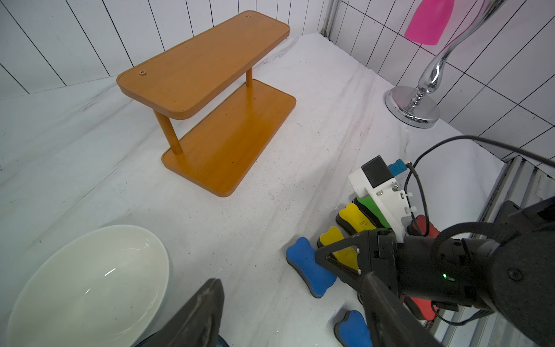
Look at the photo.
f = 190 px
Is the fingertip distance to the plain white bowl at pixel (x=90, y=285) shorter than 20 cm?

No.

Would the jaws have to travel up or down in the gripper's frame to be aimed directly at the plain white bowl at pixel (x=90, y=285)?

Down.

